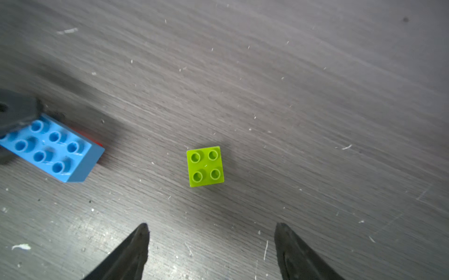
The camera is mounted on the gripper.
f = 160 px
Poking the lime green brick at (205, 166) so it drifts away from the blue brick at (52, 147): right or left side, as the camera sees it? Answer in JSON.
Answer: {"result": "left"}
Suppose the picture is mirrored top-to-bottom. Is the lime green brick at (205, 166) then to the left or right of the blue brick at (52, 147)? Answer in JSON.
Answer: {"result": "right"}
